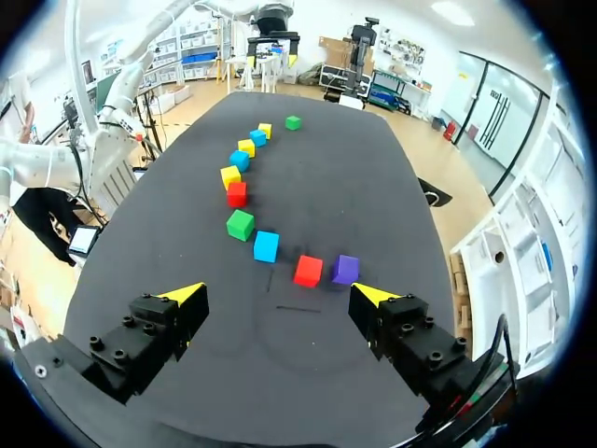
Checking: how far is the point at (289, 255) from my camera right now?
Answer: Approximately 28.0 centimeters.
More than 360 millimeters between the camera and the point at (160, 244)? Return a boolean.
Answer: False
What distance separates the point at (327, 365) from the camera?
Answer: Somewhere near 18.7 centimeters.
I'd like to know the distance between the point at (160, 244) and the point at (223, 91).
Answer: Around 332.8 centimeters.
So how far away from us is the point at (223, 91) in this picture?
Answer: Estimated at 266.6 centimeters.
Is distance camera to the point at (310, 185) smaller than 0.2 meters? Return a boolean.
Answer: False
